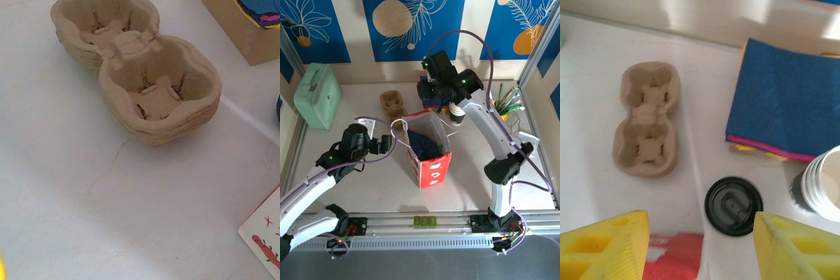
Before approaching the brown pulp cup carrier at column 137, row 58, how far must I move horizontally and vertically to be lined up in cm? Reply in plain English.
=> Needs 2.8 cm left and 0.4 cm up to point at the brown pulp cup carrier at column 137, row 58.
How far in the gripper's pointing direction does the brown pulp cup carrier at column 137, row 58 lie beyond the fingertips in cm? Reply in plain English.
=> I'd say 26.5 cm.
